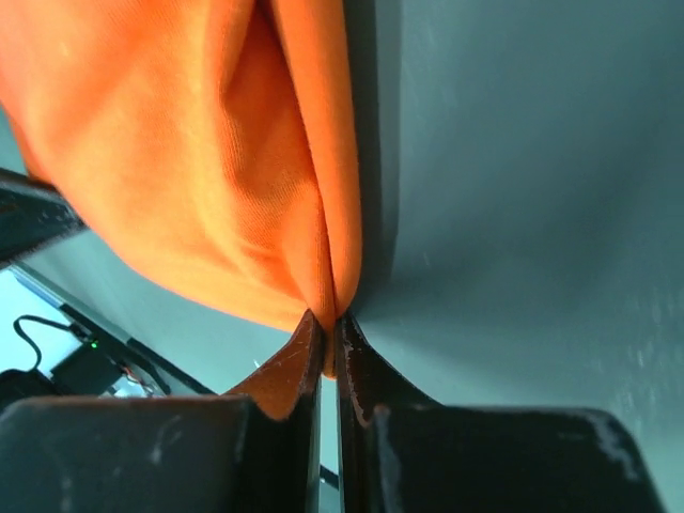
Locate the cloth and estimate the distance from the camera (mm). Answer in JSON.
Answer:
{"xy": [214, 160], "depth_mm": 111}

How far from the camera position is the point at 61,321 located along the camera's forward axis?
0.600 meters

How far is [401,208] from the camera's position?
10.2 cm

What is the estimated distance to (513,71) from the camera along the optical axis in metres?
0.068

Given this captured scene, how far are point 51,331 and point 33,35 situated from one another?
61.6 centimetres

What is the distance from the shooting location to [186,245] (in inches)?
6.21

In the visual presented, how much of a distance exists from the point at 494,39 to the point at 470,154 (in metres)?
0.022

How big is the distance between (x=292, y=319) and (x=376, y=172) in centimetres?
7.4

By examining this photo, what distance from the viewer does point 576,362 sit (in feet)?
0.335

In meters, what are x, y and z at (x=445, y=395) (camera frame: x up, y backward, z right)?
(-0.048, -0.149, 0.037)

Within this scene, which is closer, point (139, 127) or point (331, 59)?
point (331, 59)

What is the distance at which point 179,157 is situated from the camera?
13.3cm

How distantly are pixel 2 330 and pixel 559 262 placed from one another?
0.859m

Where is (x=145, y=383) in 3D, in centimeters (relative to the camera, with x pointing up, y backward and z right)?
(-15.0, -50.6, -23.8)

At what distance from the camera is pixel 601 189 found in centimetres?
7.2

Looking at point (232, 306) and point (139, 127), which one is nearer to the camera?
point (139, 127)

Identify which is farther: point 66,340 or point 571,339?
point 66,340

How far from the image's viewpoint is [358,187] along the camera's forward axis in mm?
104
